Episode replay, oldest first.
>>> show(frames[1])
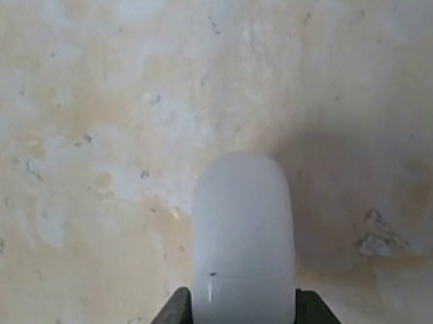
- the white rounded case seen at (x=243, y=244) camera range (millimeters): 112
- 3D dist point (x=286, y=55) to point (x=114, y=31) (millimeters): 52
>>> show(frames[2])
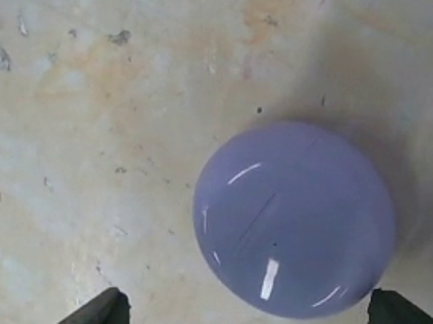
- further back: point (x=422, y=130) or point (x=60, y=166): point (x=60, y=166)
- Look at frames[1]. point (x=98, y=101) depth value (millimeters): 180
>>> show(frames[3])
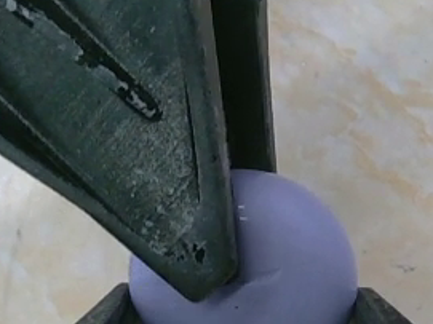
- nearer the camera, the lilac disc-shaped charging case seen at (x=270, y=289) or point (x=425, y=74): lilac disc-shaped charging case seen at (x=270, y=289)
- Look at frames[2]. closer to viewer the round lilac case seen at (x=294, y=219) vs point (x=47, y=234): round lilac case seen at (x=294, y=219)
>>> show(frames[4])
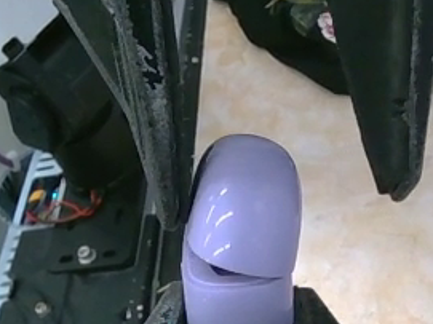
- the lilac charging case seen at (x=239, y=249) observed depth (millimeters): 109
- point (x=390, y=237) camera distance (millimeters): 419
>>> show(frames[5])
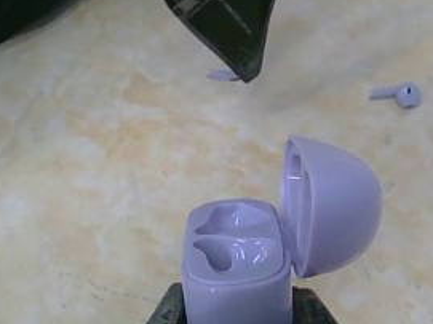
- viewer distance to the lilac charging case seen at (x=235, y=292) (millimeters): 108
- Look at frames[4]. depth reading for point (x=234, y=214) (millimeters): 111
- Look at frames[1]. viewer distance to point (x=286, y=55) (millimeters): 144
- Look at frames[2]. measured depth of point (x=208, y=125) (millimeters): 164
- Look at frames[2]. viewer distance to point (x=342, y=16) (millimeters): 138
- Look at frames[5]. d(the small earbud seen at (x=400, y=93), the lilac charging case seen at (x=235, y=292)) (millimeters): 330
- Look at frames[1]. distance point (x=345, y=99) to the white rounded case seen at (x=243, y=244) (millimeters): 46
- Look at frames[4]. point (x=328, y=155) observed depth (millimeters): 485
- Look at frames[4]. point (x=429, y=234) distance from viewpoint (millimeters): 412
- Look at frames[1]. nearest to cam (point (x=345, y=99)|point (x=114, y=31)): point (x=345, y=99)
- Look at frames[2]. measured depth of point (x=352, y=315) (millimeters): 164
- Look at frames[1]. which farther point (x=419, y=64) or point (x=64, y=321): point (x=64, y=321)
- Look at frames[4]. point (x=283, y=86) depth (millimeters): 552
